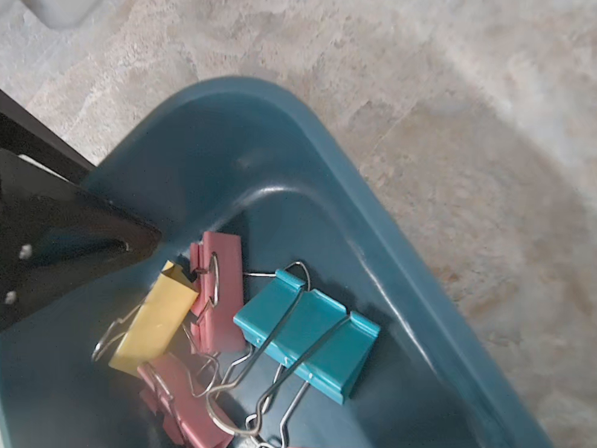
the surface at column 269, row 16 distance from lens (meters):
0.223
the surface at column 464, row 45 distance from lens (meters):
0.180
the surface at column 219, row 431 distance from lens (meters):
0.175
